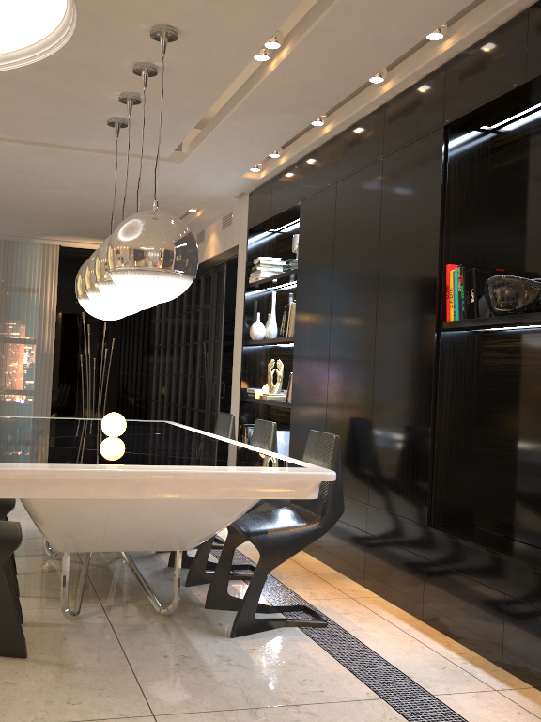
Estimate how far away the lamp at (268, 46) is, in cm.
402.9
